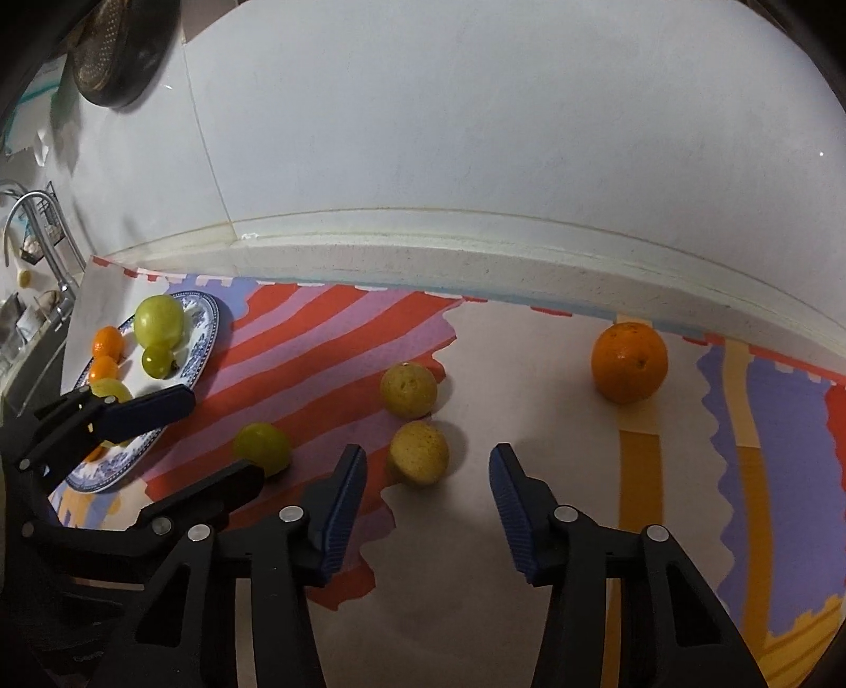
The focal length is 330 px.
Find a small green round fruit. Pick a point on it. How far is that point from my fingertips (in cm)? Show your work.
Where the fingertips would meet: at (430, 454), depth: about 12.9 cm
Small green round fruit: at (410, 385), depth: about 14.7 cm
Forward = object depth - fingertip depth = 14.7 - 12.9 = 1.8 cm
Right of the fingertips: about -0.9 cm
Down from the fingertips: about -2.7 cm
Total distance = sqrt(forward^2 + right^2 + down^2) = sqrt(1.8^2 + (-0.9)^2 + (-2.7)^2) = 3.4 cm
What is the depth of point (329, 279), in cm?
23.2
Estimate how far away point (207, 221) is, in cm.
24.0
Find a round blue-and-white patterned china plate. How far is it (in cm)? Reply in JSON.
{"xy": [195, 354], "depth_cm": 19.5}
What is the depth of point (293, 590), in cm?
5.2
